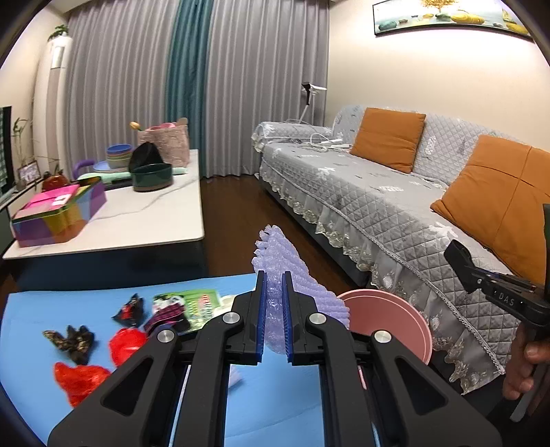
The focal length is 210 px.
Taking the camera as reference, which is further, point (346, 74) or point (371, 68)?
point (346, 74)

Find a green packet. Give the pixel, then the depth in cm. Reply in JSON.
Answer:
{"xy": [195, 299], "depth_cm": 32.8}

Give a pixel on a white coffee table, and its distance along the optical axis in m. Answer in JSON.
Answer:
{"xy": [137, 220], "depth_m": 0.383}

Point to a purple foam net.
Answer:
(302, 280)

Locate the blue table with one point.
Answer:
[41, 309]

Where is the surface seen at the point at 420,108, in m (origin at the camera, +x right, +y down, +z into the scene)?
(0.965, -0.770, 1.007)

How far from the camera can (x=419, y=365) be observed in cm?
4.5

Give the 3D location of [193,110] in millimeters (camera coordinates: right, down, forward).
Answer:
(-783, -1091, 1704)

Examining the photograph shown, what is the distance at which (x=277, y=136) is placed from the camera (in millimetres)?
1609

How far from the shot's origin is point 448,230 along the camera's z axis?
41.2cm

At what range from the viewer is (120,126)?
1486mm

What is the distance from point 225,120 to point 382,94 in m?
1.479

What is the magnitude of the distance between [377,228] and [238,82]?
76.48 inches

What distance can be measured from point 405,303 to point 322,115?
2.273 m

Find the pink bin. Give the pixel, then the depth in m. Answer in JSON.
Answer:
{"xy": [388, 319], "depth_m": 0.418}

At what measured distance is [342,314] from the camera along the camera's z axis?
0.149m

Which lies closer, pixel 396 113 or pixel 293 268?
pixel 293 268

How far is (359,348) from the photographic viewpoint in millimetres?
65

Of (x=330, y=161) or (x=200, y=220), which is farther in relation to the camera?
(x=330, y=161)

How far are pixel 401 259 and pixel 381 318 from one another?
19.6cm

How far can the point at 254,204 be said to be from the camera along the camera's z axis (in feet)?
5.104

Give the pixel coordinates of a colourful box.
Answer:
(58, 216)

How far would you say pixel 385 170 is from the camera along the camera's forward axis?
1.033 metres
